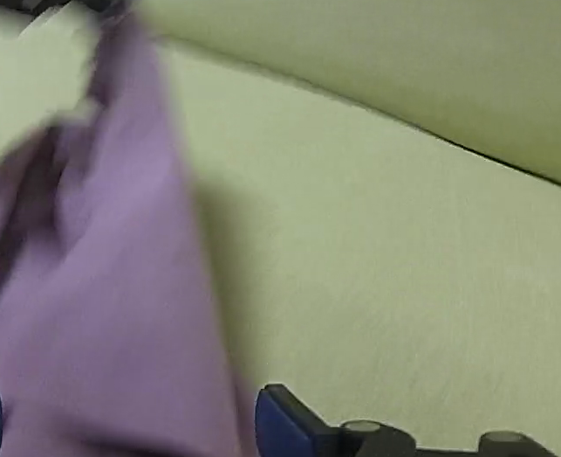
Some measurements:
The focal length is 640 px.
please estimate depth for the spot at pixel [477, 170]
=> 49.4 cm.
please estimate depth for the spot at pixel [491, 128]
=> 51.9 cm.
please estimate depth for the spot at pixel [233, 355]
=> 30.3 cm.
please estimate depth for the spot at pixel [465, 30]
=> 49.4 cm.
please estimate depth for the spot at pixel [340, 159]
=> 47.8 cm.
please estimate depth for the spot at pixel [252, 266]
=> 36.0 cm.
